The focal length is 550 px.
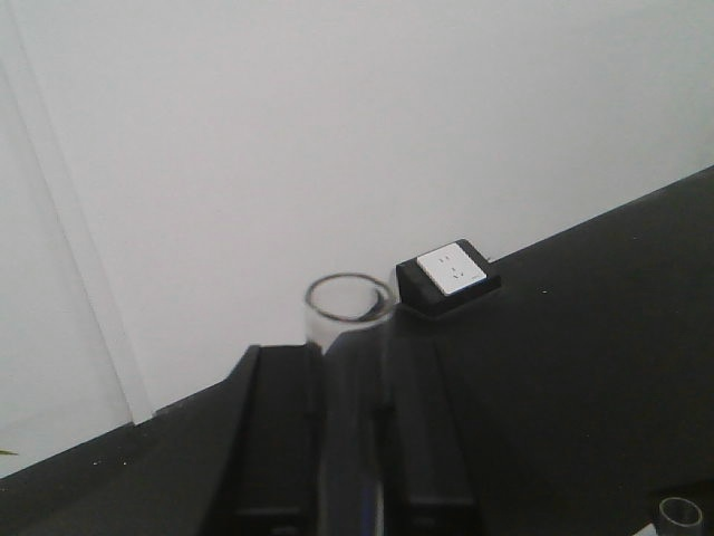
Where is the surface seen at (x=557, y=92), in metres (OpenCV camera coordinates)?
(0.385, -0.273, 1.002)

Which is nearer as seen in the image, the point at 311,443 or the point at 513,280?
the point at 311,443

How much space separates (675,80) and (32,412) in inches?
51.18

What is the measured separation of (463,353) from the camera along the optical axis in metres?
0.745

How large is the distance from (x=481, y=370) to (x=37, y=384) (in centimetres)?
54.5

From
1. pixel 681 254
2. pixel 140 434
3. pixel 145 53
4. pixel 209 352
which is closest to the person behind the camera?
pixel 145 53

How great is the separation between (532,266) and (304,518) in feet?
3.096

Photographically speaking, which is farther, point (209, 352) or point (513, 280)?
point (513, 280)

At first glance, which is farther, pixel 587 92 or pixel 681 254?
pixel 587 92

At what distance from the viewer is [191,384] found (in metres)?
0.768

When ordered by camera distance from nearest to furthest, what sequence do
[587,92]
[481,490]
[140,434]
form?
[481,490], [140,434], [587,92]

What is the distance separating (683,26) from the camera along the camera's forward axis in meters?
1.141

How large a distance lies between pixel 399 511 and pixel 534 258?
0.968m

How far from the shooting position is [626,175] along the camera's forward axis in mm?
1150

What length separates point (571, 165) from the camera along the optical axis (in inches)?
41.79

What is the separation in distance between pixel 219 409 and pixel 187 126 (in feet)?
2.135

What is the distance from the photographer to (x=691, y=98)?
1.206 metres

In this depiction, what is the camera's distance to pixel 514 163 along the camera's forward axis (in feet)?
3.247

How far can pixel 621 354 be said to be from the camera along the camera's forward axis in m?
0.682

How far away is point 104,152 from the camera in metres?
0.655

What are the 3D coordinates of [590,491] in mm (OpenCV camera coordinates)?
(222, 224, 500)

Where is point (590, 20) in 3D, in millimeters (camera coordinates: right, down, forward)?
(447, -403, 1005)
